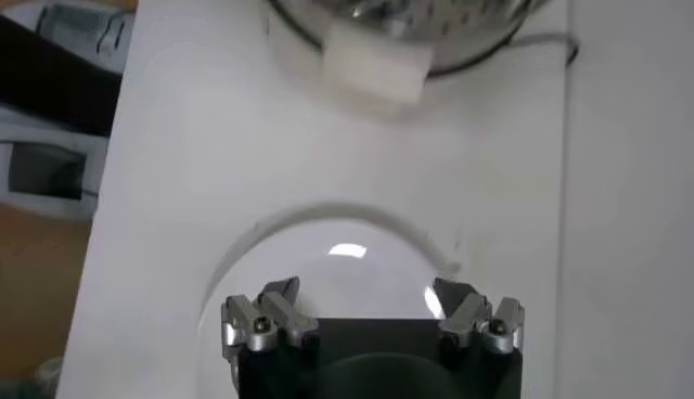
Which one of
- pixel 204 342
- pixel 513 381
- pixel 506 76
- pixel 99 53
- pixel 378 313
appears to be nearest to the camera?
pixel 513 381

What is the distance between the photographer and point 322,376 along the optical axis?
0.13m

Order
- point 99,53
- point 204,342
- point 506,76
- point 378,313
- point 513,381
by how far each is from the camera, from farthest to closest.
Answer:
point 99,53, point 506,76, point 378,313, point 204,342, point 513,381

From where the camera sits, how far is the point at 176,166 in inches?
16.76

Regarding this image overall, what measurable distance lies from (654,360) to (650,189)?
23.9 cm

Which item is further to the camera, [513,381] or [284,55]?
[284,55]

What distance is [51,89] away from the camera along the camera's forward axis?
73.3cm

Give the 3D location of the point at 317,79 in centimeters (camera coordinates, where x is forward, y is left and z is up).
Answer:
(46.1, 4.4, 15.7)

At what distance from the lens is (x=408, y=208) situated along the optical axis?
1.507 ft

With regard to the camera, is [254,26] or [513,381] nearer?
[513,381]

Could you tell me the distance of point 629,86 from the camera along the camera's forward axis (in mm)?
527

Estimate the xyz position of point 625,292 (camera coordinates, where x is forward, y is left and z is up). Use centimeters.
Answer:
(49.0, -38.2, -12.7)

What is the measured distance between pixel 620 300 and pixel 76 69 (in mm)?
1114

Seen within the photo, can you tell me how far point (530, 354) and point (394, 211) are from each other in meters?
0.26

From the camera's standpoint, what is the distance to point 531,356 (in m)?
0.46

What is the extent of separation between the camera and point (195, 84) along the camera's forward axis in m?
0.44

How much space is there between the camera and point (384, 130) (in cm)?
46.6

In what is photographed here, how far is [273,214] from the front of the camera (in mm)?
435

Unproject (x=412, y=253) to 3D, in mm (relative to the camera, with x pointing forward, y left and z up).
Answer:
(449, -78, -66)

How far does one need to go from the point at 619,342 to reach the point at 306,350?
528mm

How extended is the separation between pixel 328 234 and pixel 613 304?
1.334 feet

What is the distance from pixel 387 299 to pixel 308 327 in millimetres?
304

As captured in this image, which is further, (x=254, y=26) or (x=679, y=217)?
(x=679, y=217)
